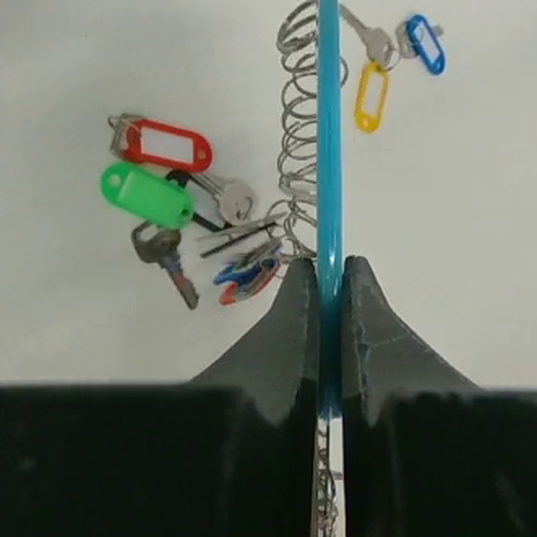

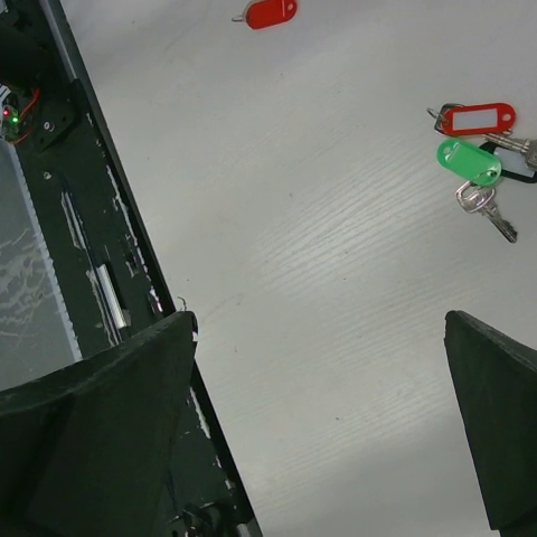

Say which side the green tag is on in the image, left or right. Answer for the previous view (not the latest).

left

